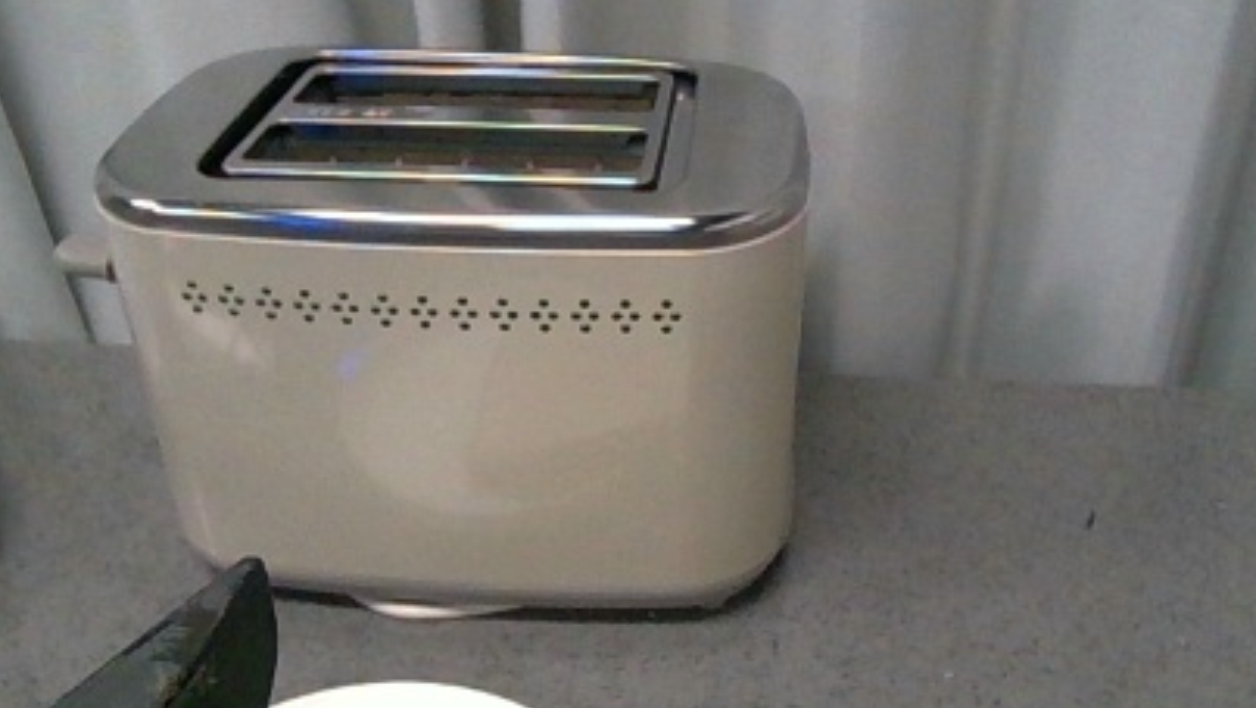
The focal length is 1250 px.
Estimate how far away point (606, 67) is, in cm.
50.7
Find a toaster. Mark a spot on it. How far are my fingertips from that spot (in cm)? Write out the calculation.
Where the fingertips would meet: pixel (753, 593), depth ≈ 10.0 cm
Toaster: pixel (462, 307), depth ≈ 41.2 cm
Ahead = object depth - fingertip depth = 41.2 - 10.0 = 31.2 cm
Right of the fingertips ≈ -7.2 cm
Down from the fingertips ≈ -2.5 cm
Total distance = √(ahead² + right² + down²) = √(31.2² + (-7.2)² + (-2.5)²) = 32.1 cm
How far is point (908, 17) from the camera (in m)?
0.565
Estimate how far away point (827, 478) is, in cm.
57.0
